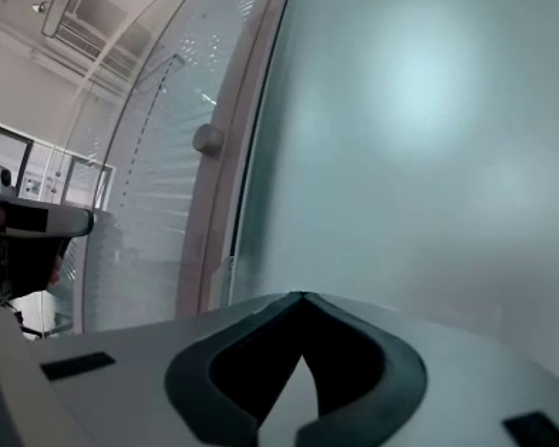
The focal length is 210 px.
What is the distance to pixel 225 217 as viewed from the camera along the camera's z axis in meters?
0.199

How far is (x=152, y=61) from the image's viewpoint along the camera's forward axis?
42.8 centimetres

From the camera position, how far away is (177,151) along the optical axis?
0.291 m

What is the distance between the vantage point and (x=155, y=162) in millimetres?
317

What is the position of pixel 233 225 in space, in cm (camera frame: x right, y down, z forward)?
(-4.2, 0.2, 19.9)

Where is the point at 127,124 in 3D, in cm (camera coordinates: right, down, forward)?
(-35.6, -21.1, 41.5)

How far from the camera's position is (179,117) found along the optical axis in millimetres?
305

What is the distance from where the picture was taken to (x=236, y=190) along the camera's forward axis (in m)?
0.199

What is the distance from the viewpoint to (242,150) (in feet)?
0.655

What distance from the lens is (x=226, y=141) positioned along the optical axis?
209 mm

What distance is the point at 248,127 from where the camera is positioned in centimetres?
20.2

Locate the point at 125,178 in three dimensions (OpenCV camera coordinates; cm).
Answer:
(-29.2, -7.4, 36.4)
